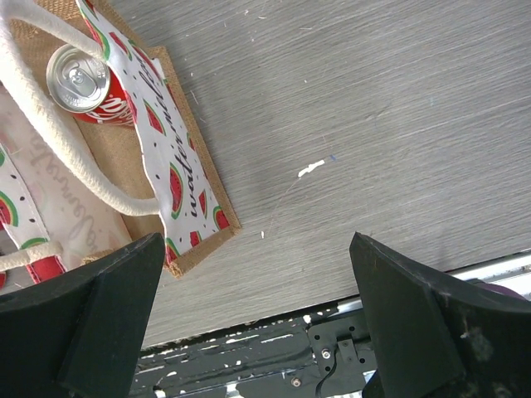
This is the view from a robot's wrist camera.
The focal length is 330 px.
- How far forward along the gripper's pointing direction does the can @ 84,86 sit relative to the gripper's fingertips? Answer in a sentence.
- Projected onto the approach axis, the distance from the fingertips to the can @ 84,86 comes to 15.2 centimeters.
- How far forward along the gripper's pointing direction does the bag handle @ 17,79 sit relative to the gripper's fingertips? Answer in a sentence.
- Projected onto the approach axis, the distance from the fingertips to the bag handle @ 17,79 comes to 2.6 centimeters.
- can u tell if the bag handle @ 17,79 is left or right of gripper
Answer in a sentence.
- Compared with the jaws, the bag handle @ 17,79 is off to the left.
